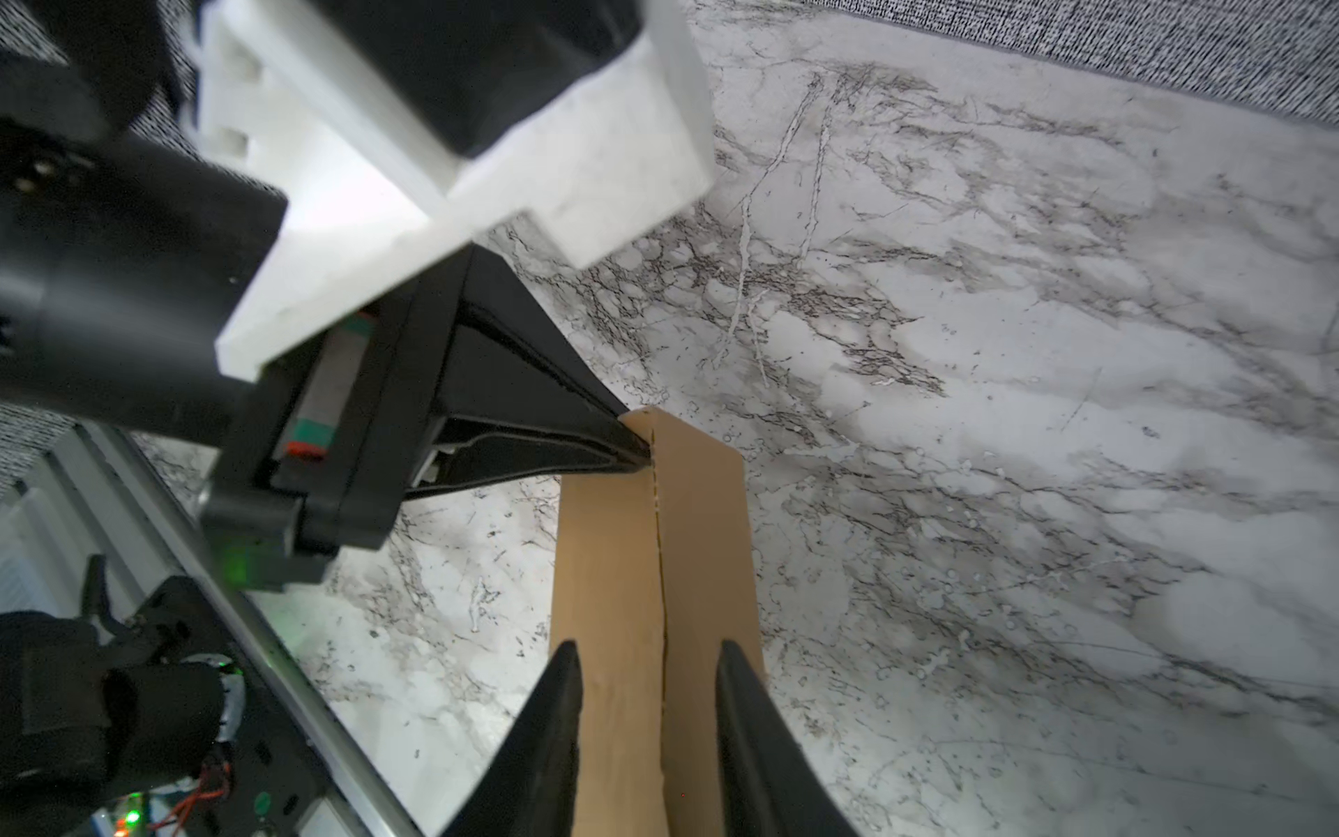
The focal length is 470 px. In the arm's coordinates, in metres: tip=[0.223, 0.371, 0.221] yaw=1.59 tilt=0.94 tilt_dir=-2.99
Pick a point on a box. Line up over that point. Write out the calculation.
Box: pixel (653, 565)
Spot straight below the gripper: (669, 663)
Gap right in the image ≈ -0.006 m
Gap up in the image ≈ 0.025 m
Image right, in the arm's axes = (cos(yaw), sin(yaw)) = (cos(1.59), sin(1.59)) = (-0.019, 1.000)
Image up, in the arm's axes = (-sin(yaw), cos(yaw)) = (-1.000, -0.019)
Move = gap right × image right + gap up × image up = -0.006 × (-0.019, 1.000) + 0.025 × (-1.000, -0.019) = (-0.025, -0.006) m
Target = tip + move = (0.223, 0.371) + (-0.025, -0.006) = (0.198, 0.365) m
Length of the move = √((-0.025)² + (-0.006)²) = 0.026 m
Lined up before moving (within 0.02 m)? 0.026 ≥ 0.02, so no
